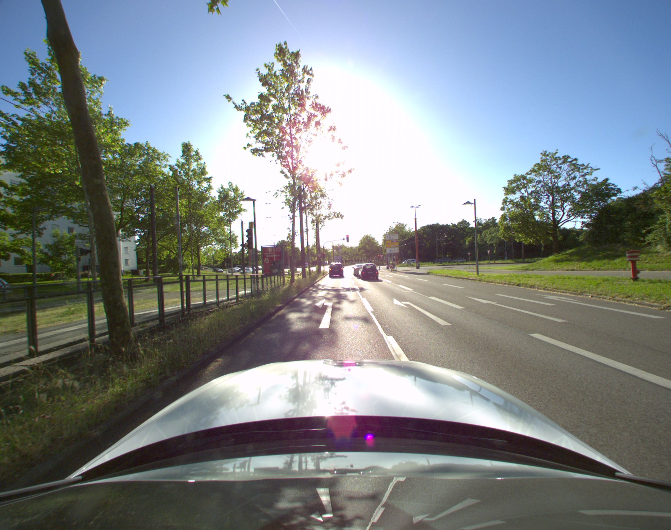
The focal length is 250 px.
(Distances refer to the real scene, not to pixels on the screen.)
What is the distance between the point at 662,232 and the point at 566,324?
18.5 m

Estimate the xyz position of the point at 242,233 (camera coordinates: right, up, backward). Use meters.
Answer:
(-15.04, 4.59, -38.59)

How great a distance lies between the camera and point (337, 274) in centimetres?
2950

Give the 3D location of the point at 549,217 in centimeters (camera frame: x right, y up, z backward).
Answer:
(2374, 518, -2846)

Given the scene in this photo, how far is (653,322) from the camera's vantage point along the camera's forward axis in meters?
5.80

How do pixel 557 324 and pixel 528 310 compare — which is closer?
pixel 557 324

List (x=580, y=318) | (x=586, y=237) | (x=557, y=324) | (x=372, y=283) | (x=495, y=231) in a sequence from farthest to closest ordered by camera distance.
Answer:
(x=495, y=231), (x=586, y=237), (x=372, y=283), (x=580, y=318), (x=557, y=324)

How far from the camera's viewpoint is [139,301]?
1119 centimetres

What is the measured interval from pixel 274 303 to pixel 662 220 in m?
24.4

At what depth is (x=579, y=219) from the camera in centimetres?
2459

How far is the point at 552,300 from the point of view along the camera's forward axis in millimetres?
9059

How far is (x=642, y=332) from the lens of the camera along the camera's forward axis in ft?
16.7

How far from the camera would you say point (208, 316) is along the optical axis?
244 inches

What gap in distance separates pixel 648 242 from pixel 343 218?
26638 millimetres

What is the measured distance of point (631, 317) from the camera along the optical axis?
628 centimetres

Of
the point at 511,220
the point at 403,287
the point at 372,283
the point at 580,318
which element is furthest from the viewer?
the point at 511,220

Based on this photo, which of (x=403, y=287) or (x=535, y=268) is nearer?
(x=403, y=287)

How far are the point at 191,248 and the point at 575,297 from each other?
2901 centimetres

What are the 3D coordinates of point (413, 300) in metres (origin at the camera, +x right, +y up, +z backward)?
(3.06, -1.50, -10.47)

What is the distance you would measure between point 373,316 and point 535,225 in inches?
1128

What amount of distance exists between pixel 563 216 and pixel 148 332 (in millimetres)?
36146

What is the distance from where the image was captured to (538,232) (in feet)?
85.5

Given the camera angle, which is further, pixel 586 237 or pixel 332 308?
pixel 586 237
